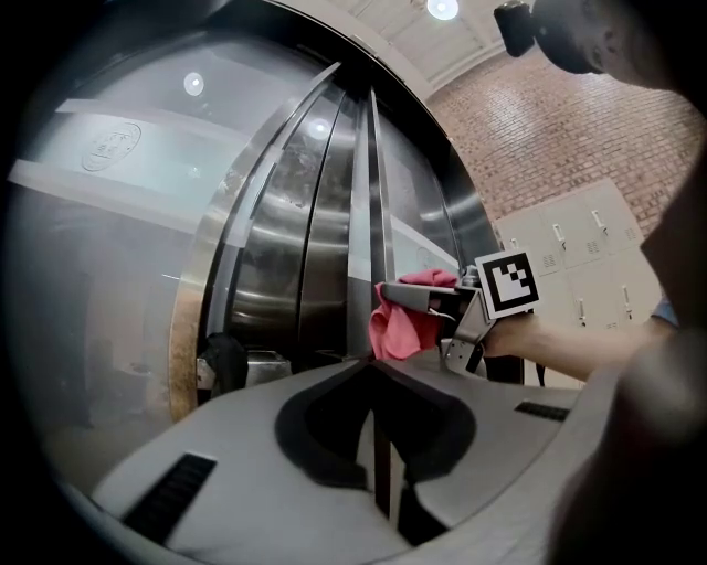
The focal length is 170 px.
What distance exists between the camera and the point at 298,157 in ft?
0.954

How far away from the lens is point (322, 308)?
0.255m

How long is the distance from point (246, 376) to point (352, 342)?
0.188 metres

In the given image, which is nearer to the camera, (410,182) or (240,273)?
(240,273)

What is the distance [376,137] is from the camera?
0.390 meters

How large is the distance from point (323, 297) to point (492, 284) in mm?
224

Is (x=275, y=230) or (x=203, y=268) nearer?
(x=203, y=268)

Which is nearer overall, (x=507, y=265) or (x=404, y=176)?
(x=507, y=265)

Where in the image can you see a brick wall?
(530, 121)

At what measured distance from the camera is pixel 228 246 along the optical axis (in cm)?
18.7

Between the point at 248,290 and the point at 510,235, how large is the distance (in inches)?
48.94

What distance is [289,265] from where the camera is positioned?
238 mm

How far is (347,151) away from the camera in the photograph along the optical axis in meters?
0.404

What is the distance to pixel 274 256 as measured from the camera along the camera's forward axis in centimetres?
22.6

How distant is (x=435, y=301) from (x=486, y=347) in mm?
78

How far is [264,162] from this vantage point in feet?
0.793

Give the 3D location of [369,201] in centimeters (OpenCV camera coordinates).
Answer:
(2.3, -17.1, 34.0)

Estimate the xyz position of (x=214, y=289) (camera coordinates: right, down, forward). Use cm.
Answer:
(-17.8, 1.2, 16.8)
